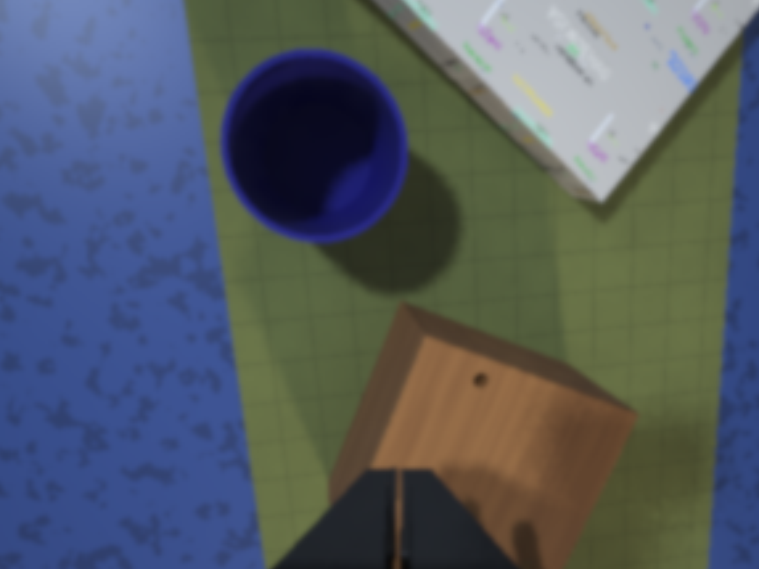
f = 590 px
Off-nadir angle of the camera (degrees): 10
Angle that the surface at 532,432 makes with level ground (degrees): 0
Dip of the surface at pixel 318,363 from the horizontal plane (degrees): 0
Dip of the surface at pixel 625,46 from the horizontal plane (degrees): 8
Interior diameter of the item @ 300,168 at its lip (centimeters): 5.5
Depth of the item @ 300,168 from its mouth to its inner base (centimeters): 6.3
